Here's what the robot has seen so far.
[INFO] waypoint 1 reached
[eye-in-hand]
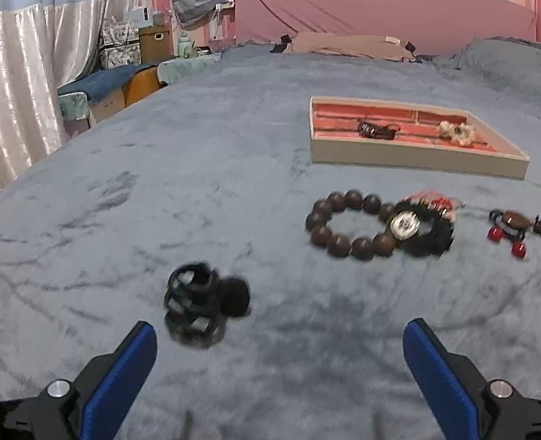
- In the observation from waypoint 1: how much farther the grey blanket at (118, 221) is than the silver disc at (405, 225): 5.0cm
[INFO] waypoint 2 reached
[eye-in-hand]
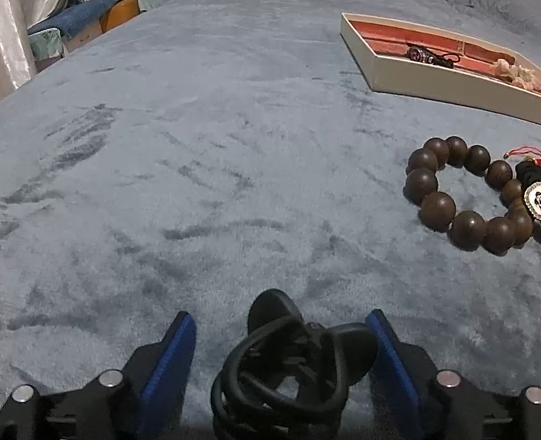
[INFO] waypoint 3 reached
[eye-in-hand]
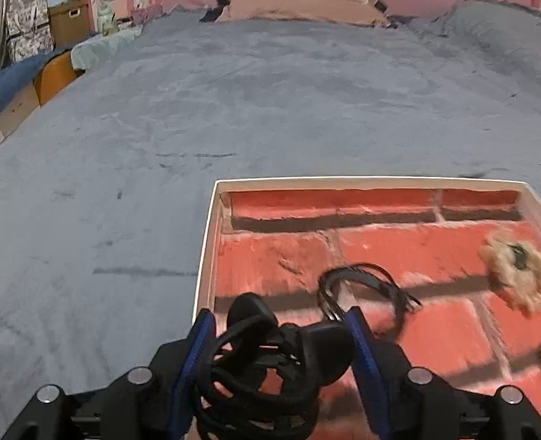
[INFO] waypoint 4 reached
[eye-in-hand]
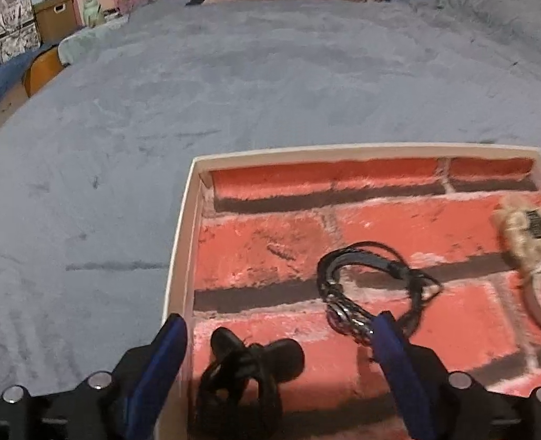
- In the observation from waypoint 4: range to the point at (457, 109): 35.2cm
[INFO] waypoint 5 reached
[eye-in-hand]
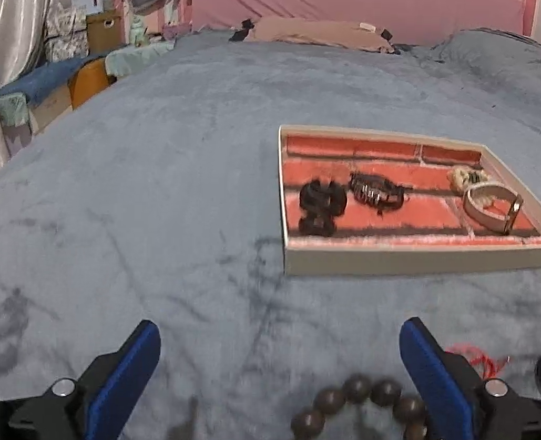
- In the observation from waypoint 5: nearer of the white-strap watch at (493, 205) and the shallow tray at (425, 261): the shallow tray
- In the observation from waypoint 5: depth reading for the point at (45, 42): 130.8cm
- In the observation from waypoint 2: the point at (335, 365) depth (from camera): 7.5cm
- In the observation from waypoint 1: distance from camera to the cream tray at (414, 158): 38.7cm
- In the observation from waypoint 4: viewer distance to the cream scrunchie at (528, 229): 18.6cm
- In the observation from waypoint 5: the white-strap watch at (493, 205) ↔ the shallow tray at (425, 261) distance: 20.1cm
